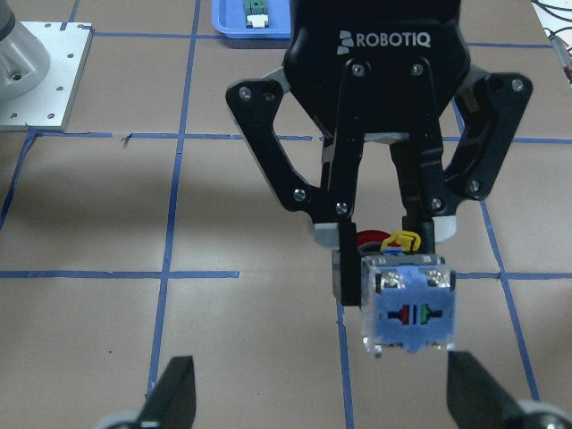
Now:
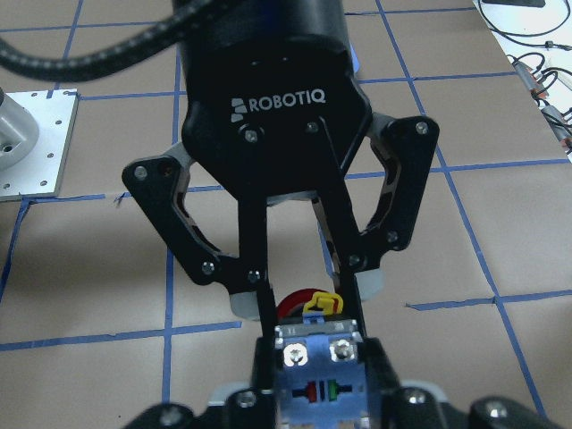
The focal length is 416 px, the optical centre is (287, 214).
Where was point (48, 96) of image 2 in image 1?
[62, 28]
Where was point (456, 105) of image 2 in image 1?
hidden
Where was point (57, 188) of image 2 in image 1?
[64, 122]
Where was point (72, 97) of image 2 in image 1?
[86, 32]
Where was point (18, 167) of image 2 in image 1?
[26, 98]
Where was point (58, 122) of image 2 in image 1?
[70, 56]
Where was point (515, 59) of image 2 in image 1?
[551, 33]
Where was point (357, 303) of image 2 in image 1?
moved
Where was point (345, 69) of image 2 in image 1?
moved
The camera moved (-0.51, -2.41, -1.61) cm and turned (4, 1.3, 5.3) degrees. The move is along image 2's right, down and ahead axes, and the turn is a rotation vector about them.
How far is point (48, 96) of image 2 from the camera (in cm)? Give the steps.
Same point in image 1: (62, 28)
Lens distortion: small
Corrected for the turn = (62, 28) rotated by (-4, -1.3, -5.3) degrees = (41, 81)
Disparity in y = 81 - 96 = -15 px
Pixels from centre = 81 - 214 = -133 px
Depth = (focal length * move down - pixels from centre * move ahead) / disparity = (416 * (-2.41) - (-133) * (-1.61)) / (-15) = (-1002.56 - 214.13) / (-15) = -1216.69 / (-15) = 81.1 cm
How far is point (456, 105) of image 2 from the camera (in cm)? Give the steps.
Same point in image 1: hidden, so can't triangulate
Depth: about 82.4 cm
